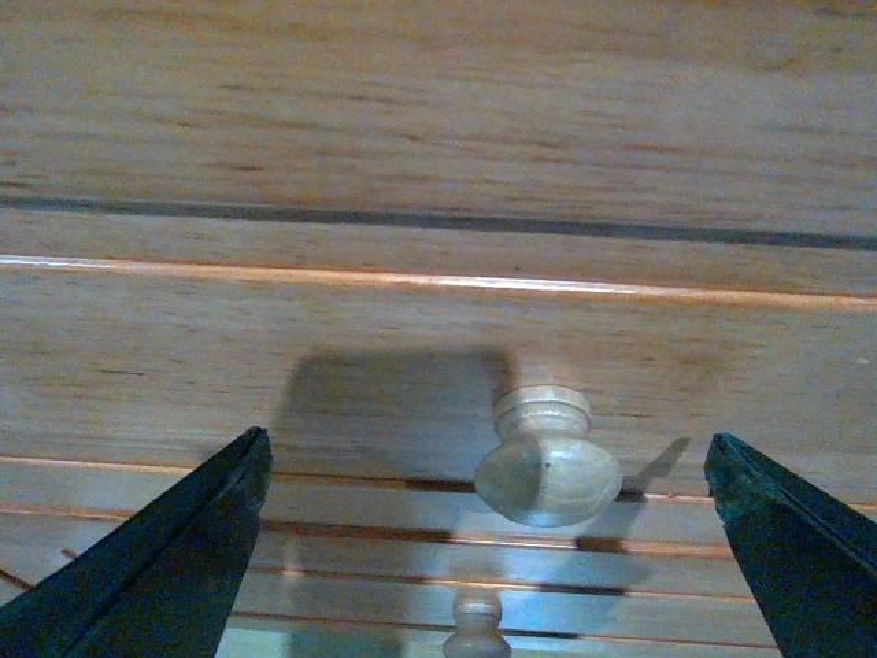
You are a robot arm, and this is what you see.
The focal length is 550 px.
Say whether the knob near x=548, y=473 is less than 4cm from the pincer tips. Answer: yes
